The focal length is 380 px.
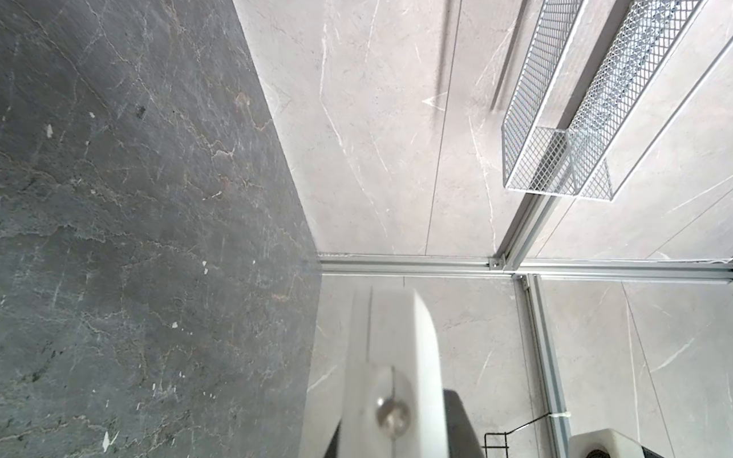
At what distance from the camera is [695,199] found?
0.623m

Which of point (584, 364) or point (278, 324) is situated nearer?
point (278, 324)

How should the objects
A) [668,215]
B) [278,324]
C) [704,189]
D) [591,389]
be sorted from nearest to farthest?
[278,324] → [704,189] → [668,215] → [591,389]

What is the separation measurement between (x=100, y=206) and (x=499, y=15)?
15.11 inches

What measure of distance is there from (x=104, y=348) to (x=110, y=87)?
0.442ft

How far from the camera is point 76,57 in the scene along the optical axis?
19.9cm

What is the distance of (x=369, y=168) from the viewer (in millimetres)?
615

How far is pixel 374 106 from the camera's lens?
503mm

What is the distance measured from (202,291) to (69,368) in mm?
128

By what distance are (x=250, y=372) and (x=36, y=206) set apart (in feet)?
1.024

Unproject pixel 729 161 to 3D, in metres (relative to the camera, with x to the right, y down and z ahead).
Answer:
(0.565, -0.097, 0.534)

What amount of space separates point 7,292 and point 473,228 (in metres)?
0.685

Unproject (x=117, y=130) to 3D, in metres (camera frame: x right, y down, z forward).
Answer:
(-0.140, -0.053, 0.230)

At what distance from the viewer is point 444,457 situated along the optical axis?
0.216ft

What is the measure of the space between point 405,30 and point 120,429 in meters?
0.398

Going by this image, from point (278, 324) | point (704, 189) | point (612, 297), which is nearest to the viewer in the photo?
point (278, 324)

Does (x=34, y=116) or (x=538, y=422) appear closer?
(x=34, y=116)

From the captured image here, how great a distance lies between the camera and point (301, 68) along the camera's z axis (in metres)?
0.460

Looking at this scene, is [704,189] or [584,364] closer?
[704,189]

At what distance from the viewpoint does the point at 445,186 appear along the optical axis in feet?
2.109

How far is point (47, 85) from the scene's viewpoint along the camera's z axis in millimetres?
185

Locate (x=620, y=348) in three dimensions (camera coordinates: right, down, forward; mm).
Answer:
(543, 236, 781)

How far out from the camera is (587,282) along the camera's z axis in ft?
2.788
